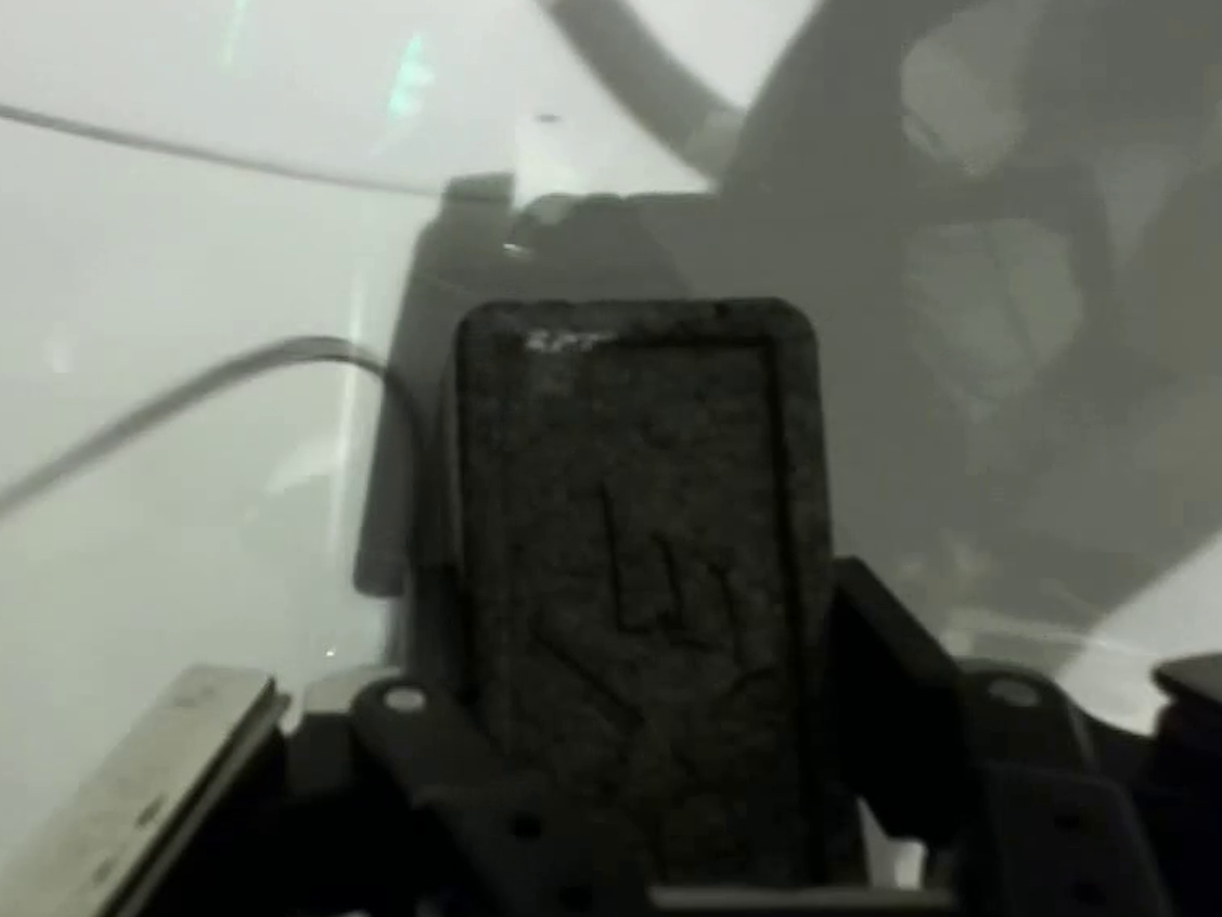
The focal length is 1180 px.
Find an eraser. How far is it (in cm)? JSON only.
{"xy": [641, 500], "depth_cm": 15.5}
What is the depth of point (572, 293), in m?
0.194
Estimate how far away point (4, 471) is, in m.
0.187
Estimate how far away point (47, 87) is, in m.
0.183
